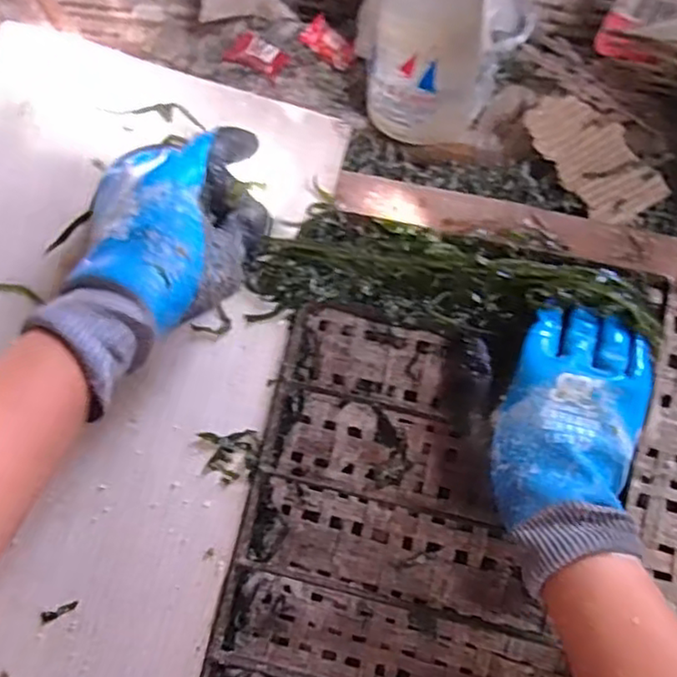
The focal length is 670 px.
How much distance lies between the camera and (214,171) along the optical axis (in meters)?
0.409

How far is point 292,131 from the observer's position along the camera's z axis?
482mm

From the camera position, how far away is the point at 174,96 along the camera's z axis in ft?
1.604

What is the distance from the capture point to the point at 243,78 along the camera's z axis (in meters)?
0.642

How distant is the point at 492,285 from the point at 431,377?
0.239 ft

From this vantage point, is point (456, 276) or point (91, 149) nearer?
point (456, 276)

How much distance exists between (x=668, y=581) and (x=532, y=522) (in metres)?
0.129

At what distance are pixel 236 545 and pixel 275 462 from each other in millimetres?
63

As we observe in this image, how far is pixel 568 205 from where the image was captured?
50.2 cm

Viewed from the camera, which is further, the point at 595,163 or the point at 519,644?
the point at 595,163

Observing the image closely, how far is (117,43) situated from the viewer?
0.687 m

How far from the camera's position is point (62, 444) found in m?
0.338

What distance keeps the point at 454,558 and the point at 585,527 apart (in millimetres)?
116

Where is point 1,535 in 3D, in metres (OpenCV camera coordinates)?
(-0.154, 0.092, 0.310)

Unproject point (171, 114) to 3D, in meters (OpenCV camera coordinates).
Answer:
(-0.111, -0.147, 0.488)

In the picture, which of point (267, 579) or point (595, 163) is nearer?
point (267, 579)

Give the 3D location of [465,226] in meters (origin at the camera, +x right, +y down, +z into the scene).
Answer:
(0.088, -0.073, 0.462)

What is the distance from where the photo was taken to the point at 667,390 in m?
0.415

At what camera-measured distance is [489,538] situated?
0.416 m

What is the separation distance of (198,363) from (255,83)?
313mm

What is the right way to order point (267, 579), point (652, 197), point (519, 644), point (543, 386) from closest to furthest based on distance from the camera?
point (543, 386) → point (519, 644) → point (267, 579) → point (652, 197)

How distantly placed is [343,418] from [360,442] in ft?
0.066

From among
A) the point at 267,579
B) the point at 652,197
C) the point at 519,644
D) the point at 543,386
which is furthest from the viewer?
the point at 652,197
